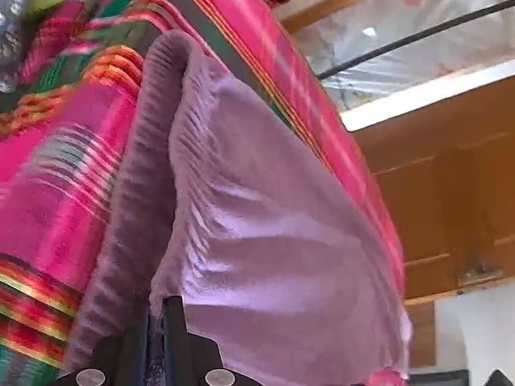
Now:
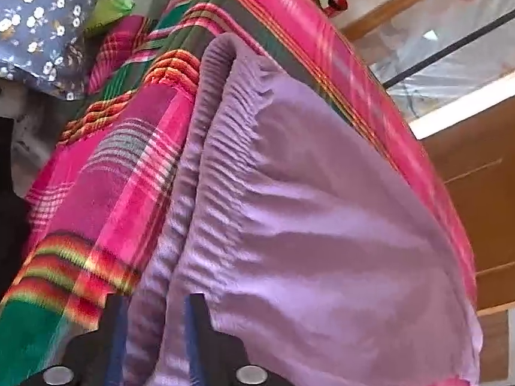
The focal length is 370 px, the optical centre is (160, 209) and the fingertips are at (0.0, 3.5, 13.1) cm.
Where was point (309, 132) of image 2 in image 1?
[254, 137]
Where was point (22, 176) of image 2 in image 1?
out of view
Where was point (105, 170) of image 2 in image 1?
[41, 183]
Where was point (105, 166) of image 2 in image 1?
[41, 179]
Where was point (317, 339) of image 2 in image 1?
[264, 341]
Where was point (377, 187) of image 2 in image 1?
[316, 191]
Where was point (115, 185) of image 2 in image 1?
[52, 199]
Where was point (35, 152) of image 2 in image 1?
out of view
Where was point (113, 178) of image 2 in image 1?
[50, 191]
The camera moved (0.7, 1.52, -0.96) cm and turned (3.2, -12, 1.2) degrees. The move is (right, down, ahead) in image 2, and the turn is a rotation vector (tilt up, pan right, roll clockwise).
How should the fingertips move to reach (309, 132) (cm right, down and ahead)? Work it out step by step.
Same point in image 1: (254, 137)
Lens distortion: too large to triangulate
Estimated depth ≈ 23.5 cm
Right of the camera ≈ 10.2 cm
Down from the camera ≈ -5.3 cm
Offset = (right, down, depth) − fingertips = (10.2, -5.3, 23.5) − (0.0, 3.5, 13.1) = (10.2, -8.8, 10.4) cm
Between the fingers? no
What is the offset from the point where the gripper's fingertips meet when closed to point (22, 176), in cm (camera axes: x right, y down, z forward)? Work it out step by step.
Same point in image 1: out of view, so can't triangulate
Estimated depth ≈ 26.0 cm
Right of the camera ≈ -10.2 cm
Down from the camera ≈ -2.4 cm
Offset = (right, down, depth) − fingertips = (-10.2, -2.4, 26.0) − (0.0, 3.5, 13.1) = (-10.2, -5.9, 12.9) cm
Between the fingers? no
